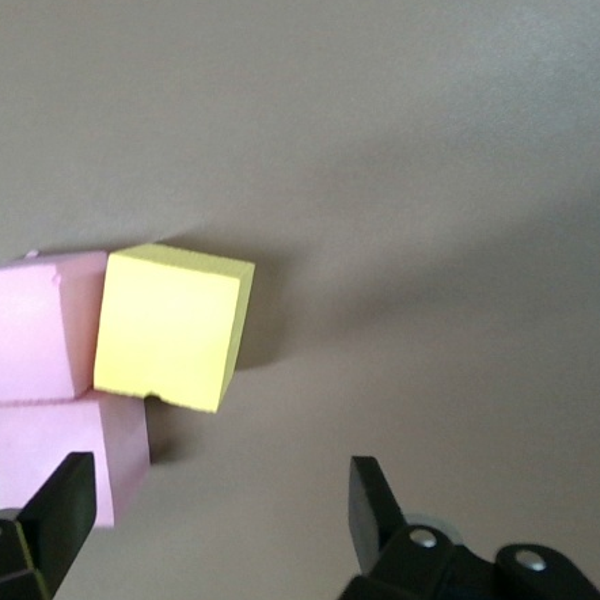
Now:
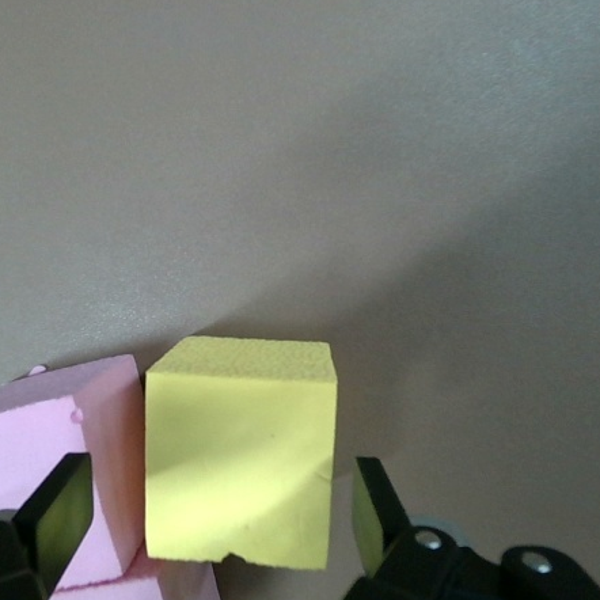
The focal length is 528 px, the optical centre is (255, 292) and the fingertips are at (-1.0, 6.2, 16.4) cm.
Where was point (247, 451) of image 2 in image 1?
[172, 319]
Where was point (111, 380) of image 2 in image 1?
[86, 264]
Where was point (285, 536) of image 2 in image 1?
[190, 383]
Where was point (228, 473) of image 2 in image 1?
[157, 333]
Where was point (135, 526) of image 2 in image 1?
[88, 370]
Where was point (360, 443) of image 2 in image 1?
[264, 347]
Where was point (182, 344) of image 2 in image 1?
[143, 246]
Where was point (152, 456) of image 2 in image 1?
[105, 315]
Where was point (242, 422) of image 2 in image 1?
[172, 299]
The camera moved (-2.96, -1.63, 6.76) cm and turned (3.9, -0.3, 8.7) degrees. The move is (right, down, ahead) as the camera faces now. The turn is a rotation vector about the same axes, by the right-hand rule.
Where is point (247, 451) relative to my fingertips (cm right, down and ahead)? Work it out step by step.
In image 1: (172, 319)
Lens distortion: small
With the camera's turn undone = (172, 319) rotated by (-3.9, 0.3, -8.7) degrees = (182, 367)
Disparity in y = 367 - 451 = -84 px
Pixels from centre = 367 - 292 = 75 px
Depth = (focal length · move down - pixels from centre · move ahead) / disparity = (528 · (-1.63) - 75 · 6.76) / (-84) = (-860.64 - 507) / (-84) = -1367.64 / (-84) = 16.3 cm
Right of the camera = (x - centre x) · depth / focal length = (247 - 255) · 16.3 / 528 = -0.2 cm
Down from the camera = (y - centre y) · depth / focal length = (451 - 292) · 16.3 / 528 = 4.9 cm
From the fingertips = (right, down, depth) - fingertips = (-0.2, 4.9, 16.3) - (-1.0, 6.2, 16.4) = (0.8, -1.3, -0.1) cm
Between the fingers? maybe
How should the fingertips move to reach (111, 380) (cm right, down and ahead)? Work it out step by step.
In image 1: (86, 264)
Lens distortion: small
With the camera's turn undone = (86, 264) rotated by (-3.9, 0.3, -8.7) degrees = (89, 325)
Disparity in y = 325 - 380 = -55 px
Pixels from centre = 325 - 292 = 33 px
Depth = (focal length · move down - pixels from centre · move ahead) / disparity = (528 · (-1.63) - 33 · 6.76) / (-55) = (-860.64 - 223.08) / (-55) = -1083.72 / (-55) = 19.7 cm
Right of the camera = (x - centre x) · depth / focal length = (111 - 255) · 19.7 / 528 = -5.4 cm
Down from the camera = (y - centre y) · depth / focal length = (380 - 292) · 19.7 / 528 = 3.3 cm
From the fingertips = (right, down, depth) - fingertips = (-5.4, 3.3, 19.7) - (-1.0, 6.2, 16.4) = (-4.4, -2.9, 3.3) cm
Between the fingers? no
